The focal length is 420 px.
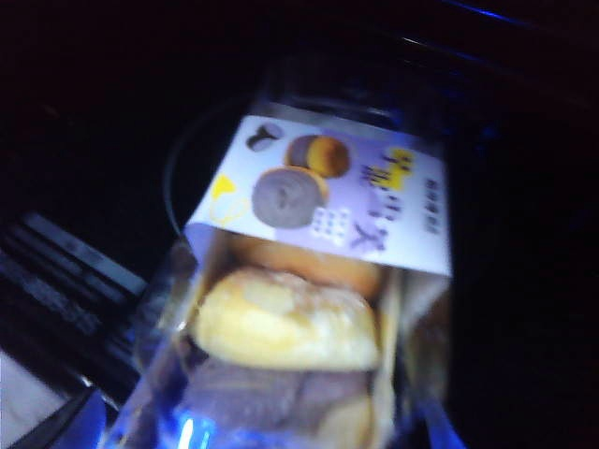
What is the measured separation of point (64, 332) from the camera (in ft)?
0.512

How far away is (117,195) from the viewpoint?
7.83 inches

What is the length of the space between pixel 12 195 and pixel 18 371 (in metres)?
0.083

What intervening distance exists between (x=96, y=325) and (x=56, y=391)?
0.025 metres

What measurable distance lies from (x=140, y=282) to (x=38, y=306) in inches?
1.44

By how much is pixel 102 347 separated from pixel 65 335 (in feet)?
0.048

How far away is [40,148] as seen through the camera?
21.0cm

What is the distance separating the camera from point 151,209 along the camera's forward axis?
0.644 ft

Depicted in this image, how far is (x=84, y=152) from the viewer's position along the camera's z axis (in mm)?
213

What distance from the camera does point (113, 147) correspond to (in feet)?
0.713

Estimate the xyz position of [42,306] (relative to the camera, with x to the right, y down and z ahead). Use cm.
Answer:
(-9.9, 3.1, 16.2)

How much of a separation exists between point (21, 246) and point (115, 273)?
4.2 cm

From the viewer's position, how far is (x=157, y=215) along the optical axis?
0.194 meters

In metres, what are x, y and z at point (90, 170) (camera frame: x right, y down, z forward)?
(-0.103, -0.025, 0.206)

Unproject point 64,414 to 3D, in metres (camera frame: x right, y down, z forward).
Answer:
(-0.046, 0.036, 0.081)

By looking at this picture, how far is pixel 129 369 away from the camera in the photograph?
150 millimetres

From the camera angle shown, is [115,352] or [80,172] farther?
[80,172]

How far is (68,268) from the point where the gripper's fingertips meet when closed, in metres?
0.117

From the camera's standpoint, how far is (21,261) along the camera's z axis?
17.2 centimetres

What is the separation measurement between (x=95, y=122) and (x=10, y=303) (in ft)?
0.348

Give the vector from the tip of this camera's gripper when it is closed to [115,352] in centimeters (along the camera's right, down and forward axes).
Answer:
(-5.9, 0.9, 5.8)
